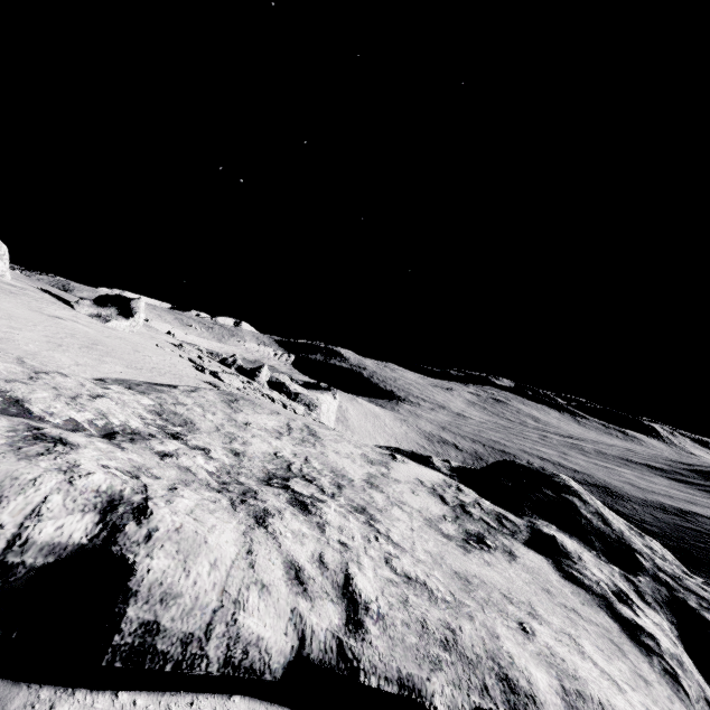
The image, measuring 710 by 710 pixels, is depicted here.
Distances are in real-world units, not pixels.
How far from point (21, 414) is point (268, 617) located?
14.1 feet

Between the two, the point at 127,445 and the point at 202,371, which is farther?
the point at 202,371

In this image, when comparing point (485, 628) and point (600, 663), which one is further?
point (600, 663)

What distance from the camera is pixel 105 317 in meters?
21.0

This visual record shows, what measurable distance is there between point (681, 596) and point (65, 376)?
1619 centimetres

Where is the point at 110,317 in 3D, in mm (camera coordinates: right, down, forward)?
(-14671, -2198, 21427)

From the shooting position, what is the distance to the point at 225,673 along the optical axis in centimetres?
334

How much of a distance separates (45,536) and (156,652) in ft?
4.62

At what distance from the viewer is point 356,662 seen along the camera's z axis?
12.9ft

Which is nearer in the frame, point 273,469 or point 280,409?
point 273,469

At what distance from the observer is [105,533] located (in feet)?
11.1

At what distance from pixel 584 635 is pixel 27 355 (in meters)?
13.7

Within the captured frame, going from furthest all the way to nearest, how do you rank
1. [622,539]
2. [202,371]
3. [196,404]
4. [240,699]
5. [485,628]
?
[202,371]
[622,539]
[196,404]
[485,628]
[240,699]

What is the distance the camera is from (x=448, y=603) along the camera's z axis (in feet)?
18.4

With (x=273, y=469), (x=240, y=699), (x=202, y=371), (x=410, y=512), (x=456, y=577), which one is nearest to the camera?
(x=240, y=699)

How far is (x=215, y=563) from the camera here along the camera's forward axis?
3.70 m

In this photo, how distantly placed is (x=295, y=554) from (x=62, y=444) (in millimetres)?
3099

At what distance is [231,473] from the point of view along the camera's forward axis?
271 inches

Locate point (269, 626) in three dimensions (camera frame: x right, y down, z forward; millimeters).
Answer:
(-879, 2790, 3652)

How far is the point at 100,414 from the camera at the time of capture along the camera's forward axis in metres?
6.06

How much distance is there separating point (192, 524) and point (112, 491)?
0.91m

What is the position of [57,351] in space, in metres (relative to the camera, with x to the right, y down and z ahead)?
(-8.82, -0.09, 10.59)

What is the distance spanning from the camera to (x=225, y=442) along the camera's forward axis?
27.1 feet
